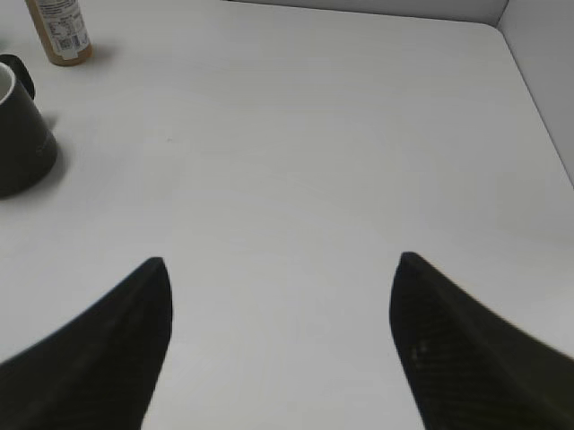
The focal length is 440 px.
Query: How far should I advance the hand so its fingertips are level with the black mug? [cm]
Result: 26.7 cm.
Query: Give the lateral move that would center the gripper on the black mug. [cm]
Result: 21.3 cm left.
